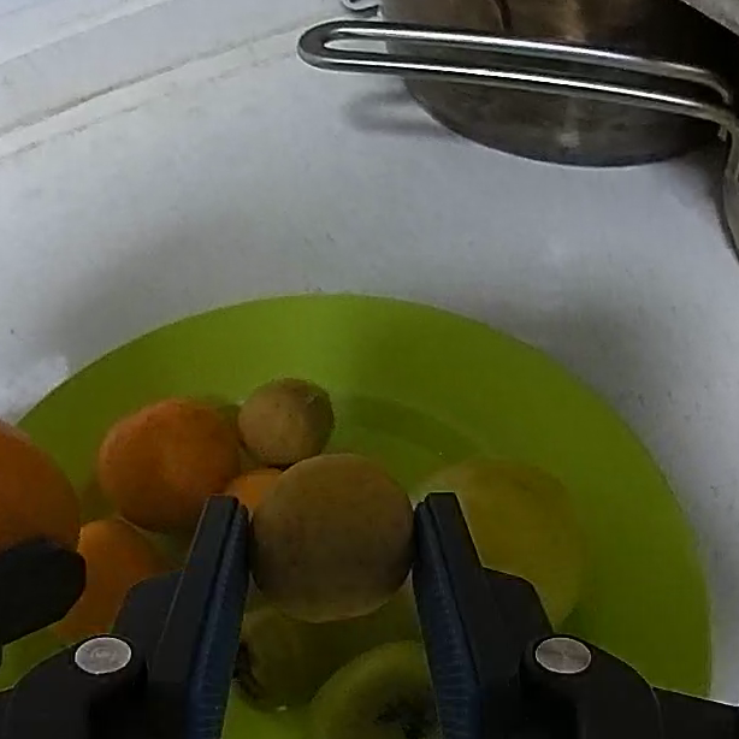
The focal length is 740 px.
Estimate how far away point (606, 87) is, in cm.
23.3
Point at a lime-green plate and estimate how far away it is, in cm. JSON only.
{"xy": [561, 379], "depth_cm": 21.1}
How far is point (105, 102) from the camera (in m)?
0.395
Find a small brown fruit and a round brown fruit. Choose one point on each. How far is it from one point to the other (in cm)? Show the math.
Small brown fruit: pixel (287, 421), depth ≈ 20.6 cm
Round brown fruit: pixel (332, 542), depth ≈ 10.7 cm
Gap across the image ≈ 1.3 cm
Depth gap = 20.6 - 10.7 = 9.9 cm
Total distance = sqrt(gap across the image^2 + depth gap^2) = sqrt(1.3^2 + 9.9^2) = 10.0 cm
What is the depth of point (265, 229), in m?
0.305
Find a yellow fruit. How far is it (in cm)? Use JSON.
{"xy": [513, 524], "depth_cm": 15.3}
